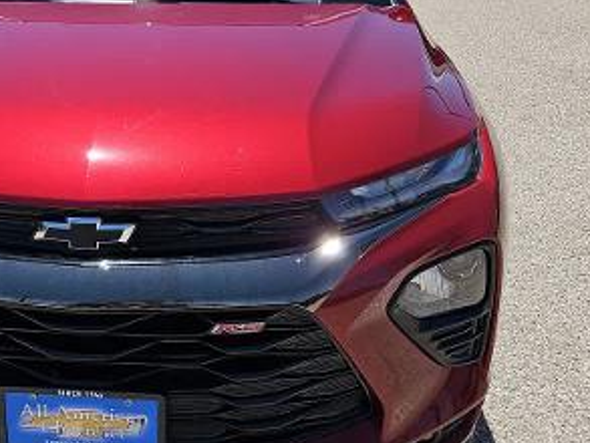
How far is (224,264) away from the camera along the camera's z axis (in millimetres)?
1752

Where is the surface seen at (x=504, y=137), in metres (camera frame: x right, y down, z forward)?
(1.21, -0.50, 5.53)

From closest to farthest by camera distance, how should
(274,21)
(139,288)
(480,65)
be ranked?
(139,288)
(274,21)
(480,65)

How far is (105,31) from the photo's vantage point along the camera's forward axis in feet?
7.89

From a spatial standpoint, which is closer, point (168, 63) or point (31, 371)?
point (31, 371)

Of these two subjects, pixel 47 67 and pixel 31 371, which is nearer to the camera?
pixel 31 371

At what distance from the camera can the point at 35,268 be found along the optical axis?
1.71 m

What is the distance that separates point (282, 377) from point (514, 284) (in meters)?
2.11

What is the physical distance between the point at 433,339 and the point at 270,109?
23.1 inches

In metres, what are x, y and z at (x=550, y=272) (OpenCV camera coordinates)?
(1.01, 0.20, 3.89)

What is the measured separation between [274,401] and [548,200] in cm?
310

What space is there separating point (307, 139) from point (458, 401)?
64 centimetres

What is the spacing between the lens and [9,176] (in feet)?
5.77

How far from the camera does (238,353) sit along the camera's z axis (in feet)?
5.92

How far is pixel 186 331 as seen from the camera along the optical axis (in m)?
1.77

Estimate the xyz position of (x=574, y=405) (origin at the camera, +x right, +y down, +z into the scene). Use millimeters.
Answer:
(842, 554, 3021)

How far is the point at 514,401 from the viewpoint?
9.92ft

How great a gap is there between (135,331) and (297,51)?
92 centimetres

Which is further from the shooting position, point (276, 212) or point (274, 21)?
point (274, 21)

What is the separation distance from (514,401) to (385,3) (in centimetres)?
130

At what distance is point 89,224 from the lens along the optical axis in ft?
5.69

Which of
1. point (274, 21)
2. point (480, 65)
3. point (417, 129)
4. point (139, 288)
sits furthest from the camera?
point (480, 65)

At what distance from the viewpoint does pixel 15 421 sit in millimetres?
1810
